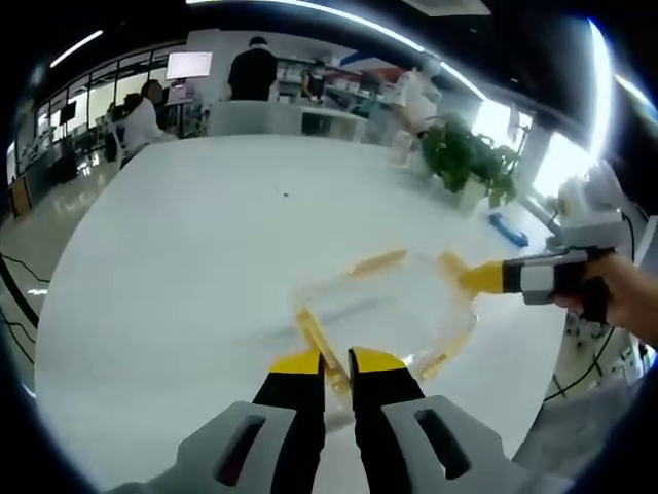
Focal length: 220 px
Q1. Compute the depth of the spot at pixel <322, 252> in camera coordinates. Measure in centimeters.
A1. 31.6

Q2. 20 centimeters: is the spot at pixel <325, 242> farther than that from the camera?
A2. yep

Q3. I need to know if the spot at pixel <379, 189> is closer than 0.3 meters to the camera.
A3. nope

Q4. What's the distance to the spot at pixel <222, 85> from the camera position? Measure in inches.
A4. 95.9

